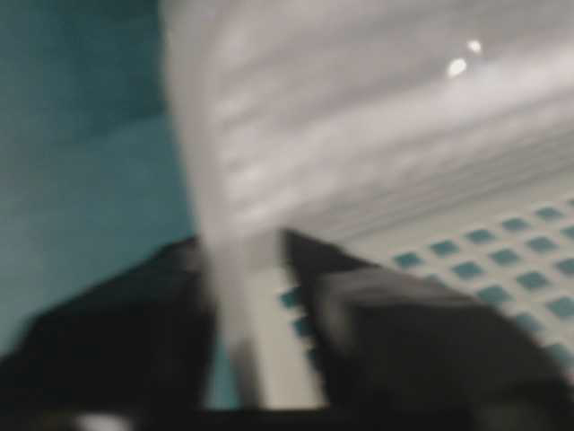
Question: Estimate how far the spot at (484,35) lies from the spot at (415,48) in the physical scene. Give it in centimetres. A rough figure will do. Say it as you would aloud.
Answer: three centimetres

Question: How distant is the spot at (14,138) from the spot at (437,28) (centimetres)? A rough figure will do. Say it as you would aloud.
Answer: fourteen centimetres

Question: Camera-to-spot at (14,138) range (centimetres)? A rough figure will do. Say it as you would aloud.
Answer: seventeen centimetres

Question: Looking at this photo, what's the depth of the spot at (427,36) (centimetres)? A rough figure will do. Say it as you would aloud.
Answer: nineteen centimetres

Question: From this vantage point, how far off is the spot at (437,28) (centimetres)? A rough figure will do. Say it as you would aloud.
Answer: nineteen centimetres

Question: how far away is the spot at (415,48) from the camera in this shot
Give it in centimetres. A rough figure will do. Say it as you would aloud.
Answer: nineteen centimetres

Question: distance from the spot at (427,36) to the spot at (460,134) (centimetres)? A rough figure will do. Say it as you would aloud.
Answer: four centimetres

